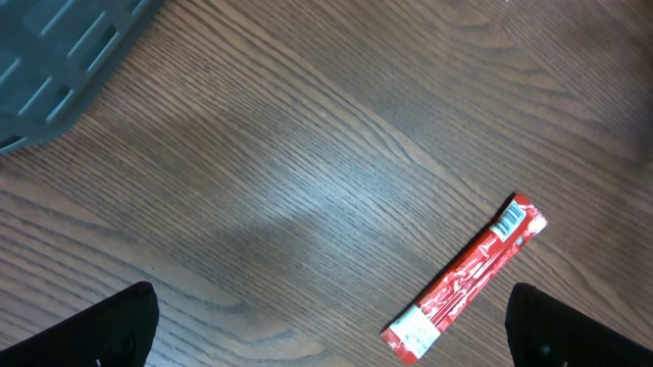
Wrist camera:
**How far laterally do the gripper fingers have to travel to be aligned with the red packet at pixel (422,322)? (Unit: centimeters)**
6.9 centimeters right

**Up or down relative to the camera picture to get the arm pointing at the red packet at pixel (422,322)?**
down

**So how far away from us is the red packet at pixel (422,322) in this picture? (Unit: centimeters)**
roughly 23.9 centimeters

